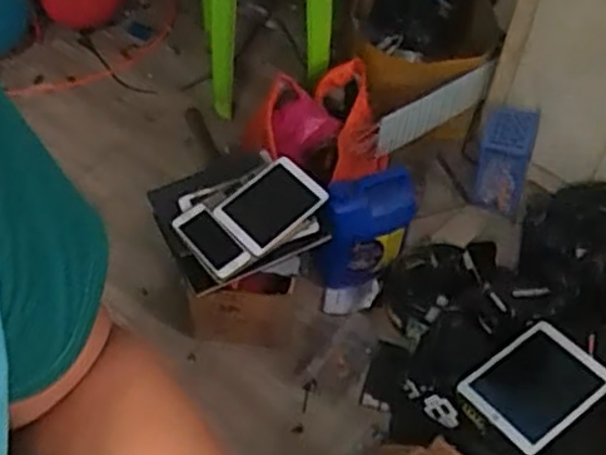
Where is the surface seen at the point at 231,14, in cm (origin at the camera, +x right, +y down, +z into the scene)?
(-17.9, -52.8, 190.0)

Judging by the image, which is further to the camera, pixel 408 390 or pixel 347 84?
pixel 347 84

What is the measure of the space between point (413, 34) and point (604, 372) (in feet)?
3.163

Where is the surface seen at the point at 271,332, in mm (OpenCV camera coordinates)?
(-63, 201, 1502)

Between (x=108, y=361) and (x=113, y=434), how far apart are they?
0.120 feet

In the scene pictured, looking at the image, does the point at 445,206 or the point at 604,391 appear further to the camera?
the point at 445,206

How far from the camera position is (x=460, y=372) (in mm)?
1415

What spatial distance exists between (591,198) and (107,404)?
1441 mm

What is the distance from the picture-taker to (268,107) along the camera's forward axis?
1.721 metres

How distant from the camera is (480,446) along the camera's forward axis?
133.0 centimetres

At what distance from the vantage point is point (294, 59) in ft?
7.080

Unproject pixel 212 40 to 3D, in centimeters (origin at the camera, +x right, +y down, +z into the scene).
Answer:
(-23.7, -48.6, 199.4)

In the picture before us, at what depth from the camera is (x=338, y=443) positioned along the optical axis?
1531 millimetres

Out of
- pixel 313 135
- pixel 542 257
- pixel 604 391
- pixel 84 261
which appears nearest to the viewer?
pixel 84 261

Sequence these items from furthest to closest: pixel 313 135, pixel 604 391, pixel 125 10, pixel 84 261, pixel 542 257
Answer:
1. pixel 125 10
2. pixel 313 135
3. pixel 542 257
4. pixel 604 391
5. pixel 84 261

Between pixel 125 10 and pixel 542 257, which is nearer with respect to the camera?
pixel 542 257

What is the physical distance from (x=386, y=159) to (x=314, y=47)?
380 millimetres

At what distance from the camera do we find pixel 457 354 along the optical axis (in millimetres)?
1467

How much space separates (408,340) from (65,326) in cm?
127.2

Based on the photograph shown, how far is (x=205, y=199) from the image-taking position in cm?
147.1

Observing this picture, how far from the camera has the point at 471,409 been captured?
4.510 ft

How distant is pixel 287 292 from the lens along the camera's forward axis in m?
1.452

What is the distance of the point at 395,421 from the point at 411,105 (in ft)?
2.051
